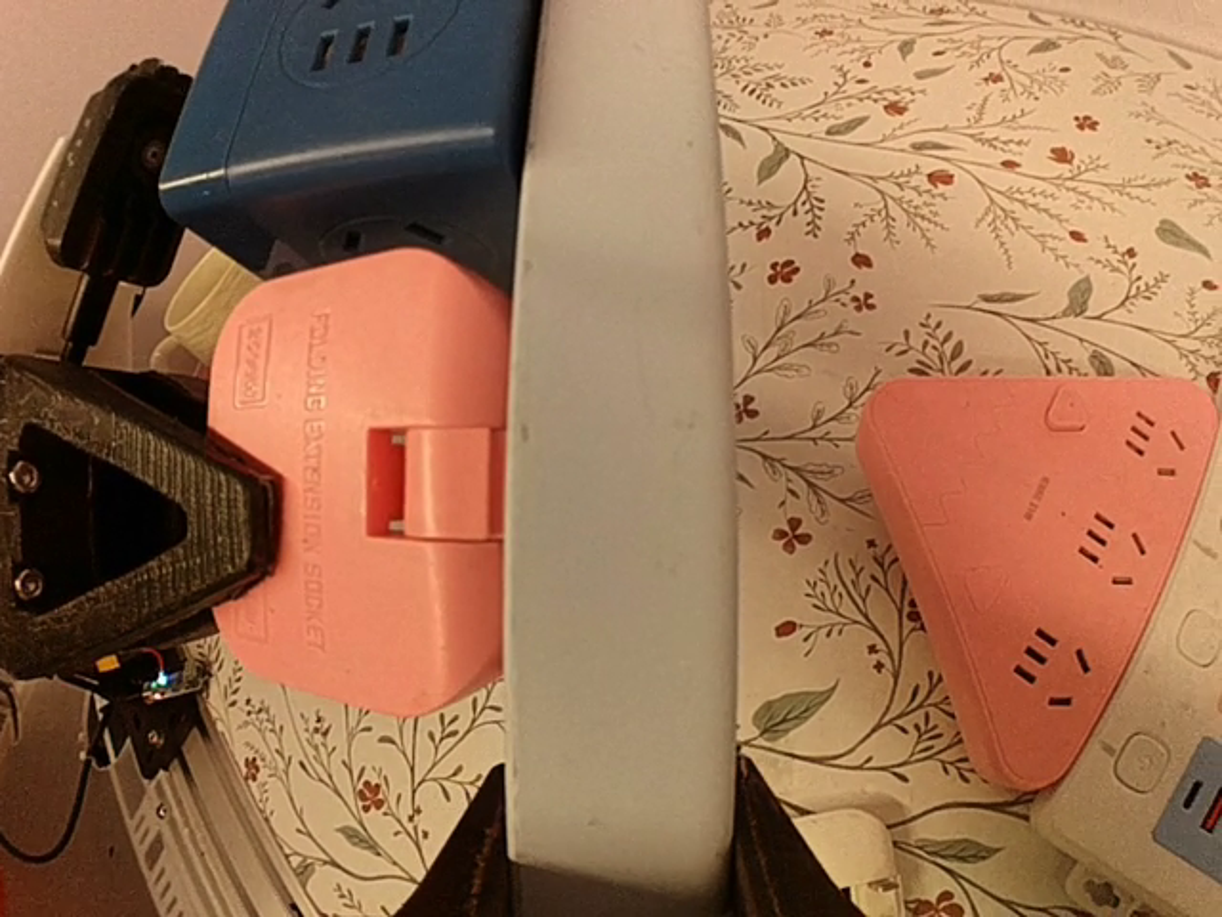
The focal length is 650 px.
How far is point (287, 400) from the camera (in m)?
0.088
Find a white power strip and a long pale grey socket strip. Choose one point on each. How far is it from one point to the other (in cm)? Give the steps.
White power strip: pixel (1131, 812), depth ≈ 12.1 cm
Long pale grey socket strip: pixel (621, 562), depth ≈ 7.3 cm
Gap across the image ≈ 16.6 cm
Depth gap = 12.1 - 7.3 = 4.8 cm
Total distance = sqrt(gap across the image^2 + depth gap^2) = sqrt(16.6^2 + 4.8^2) = 17.3 cm
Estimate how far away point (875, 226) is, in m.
0.293
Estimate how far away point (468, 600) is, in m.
0.082
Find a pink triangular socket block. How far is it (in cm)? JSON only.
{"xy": [1062, 482], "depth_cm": 16.8}
